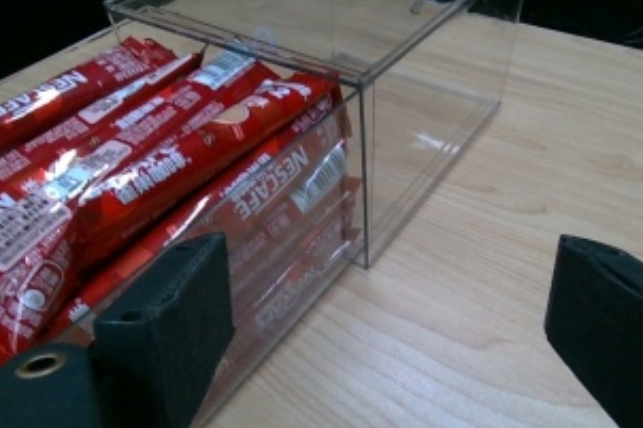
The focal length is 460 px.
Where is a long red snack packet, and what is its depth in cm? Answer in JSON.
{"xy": [5, 124], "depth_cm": 17.6}
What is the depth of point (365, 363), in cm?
21.5
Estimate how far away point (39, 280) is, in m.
0.112
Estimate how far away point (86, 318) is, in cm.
12.3
